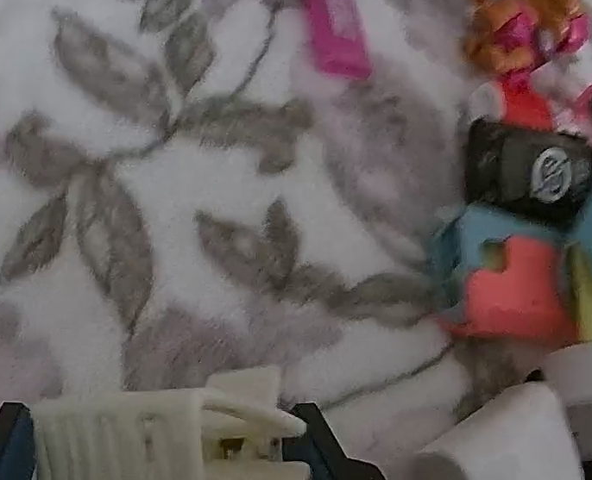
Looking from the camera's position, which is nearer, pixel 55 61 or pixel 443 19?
pixel 55 61

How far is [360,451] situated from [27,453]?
3.53 inches

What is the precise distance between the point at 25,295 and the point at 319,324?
81 millimetres

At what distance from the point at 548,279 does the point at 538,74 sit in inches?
5.19

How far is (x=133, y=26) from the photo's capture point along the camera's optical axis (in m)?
0.168

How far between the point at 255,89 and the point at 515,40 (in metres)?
0.127

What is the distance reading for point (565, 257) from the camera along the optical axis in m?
0.160

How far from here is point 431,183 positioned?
185 millimetres

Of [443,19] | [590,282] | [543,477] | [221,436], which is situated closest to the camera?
[221,436]

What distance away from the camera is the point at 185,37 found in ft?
0.568

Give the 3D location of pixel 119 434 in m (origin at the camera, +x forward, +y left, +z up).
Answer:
(0.087, 0.031, -0.035)

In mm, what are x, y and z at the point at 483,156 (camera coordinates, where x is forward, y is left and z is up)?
(174, -66, 29)

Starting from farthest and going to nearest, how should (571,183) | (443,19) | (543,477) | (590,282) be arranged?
(443,19) > (571,183) > (590,282) > (543,477)

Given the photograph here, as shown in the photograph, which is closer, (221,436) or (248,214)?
(221,436)

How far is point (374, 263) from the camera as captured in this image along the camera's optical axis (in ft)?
0.538

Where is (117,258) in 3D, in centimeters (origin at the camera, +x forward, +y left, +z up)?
(13.6, 4.8, -0.5)

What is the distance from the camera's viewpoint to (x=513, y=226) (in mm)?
166

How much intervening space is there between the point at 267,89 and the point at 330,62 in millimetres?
26

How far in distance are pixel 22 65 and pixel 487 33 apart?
19.0 centimetres

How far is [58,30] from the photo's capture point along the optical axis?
158mm

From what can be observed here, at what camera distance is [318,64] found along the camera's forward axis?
18.8 cm

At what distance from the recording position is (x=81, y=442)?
89mm

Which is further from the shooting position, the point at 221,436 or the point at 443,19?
the point at 443,19
